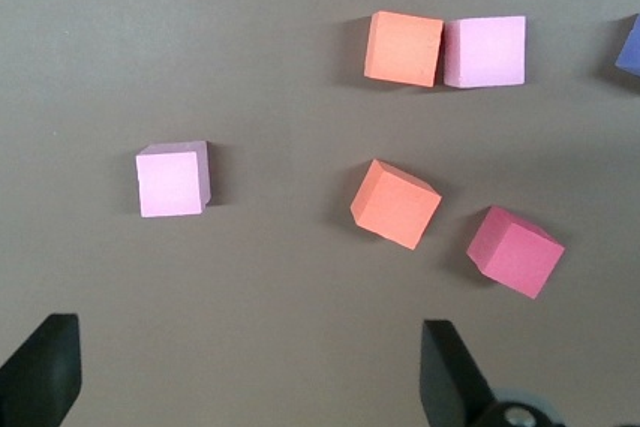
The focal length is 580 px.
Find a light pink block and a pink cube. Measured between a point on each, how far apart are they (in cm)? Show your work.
Light pink block: at (171, 170), depth: about 55.7 cm
Pink cube: at (484, 48), depth: about 53.4 cm
Gap across the image: about 31.4 cm
Depth gap = 55.7 - 53.4 = 2.3 cm
Straight-line distance = sqrt(gap across the image^2 + depth gap^2) = sqrt(31.4^2 + 2.3^2) = 31.5 cm
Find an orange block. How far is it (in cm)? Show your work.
Pixel: (394, 206)
Opposite edges: (359, 188), (428, 222)
Apparent size = sqrt((428 - 359)^2 + (222 - 188)^2) = 77 px
Actual size: about 7.5 cm
Distance = focal length * actual size / apparent size = 580 * 7.5 / 77 = 56.5 cm
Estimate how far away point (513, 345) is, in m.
0.640
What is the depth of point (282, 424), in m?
0.659
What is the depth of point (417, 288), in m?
0.633
